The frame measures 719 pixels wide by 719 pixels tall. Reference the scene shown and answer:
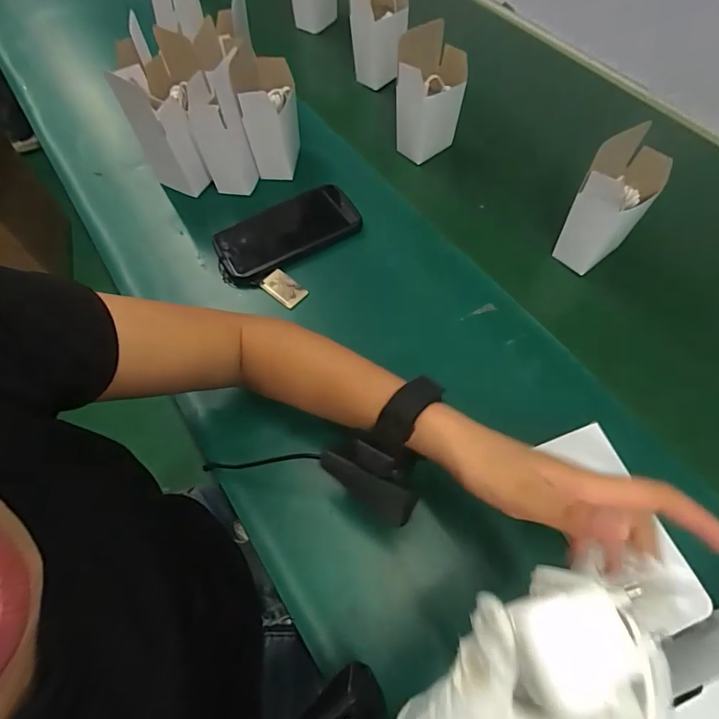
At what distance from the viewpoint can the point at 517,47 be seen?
0.758 m

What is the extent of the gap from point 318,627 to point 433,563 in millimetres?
101

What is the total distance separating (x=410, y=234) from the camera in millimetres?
535

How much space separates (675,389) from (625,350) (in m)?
0.067

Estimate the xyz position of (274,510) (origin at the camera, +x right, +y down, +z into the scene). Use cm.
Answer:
(-7.3, 12.9, 37.8)

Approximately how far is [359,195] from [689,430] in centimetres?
46.9

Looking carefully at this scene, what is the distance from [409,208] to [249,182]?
0.679ft

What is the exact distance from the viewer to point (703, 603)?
29.9 centimetres

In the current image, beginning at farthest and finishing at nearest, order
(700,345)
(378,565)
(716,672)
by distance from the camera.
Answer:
(700,345) > (378,565) > (716,672)

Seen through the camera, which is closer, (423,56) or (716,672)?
(716,672)

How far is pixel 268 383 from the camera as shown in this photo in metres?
0.339

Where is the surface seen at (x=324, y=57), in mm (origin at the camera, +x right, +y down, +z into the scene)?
(-58, -505, 736)

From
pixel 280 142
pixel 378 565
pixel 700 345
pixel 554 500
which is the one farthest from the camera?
pixel 280 142

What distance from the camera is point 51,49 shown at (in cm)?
82.5

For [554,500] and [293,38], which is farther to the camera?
[293,38]

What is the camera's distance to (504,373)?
434 mm

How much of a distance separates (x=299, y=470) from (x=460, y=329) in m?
0.219

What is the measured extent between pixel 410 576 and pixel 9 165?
2.027m

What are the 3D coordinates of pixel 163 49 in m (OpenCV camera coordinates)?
(-0.225, -0.357, 0.506)

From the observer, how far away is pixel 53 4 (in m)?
0.896

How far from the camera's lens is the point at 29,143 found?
1.585 m

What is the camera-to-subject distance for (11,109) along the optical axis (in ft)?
5.235

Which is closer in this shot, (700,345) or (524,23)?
(700,345)
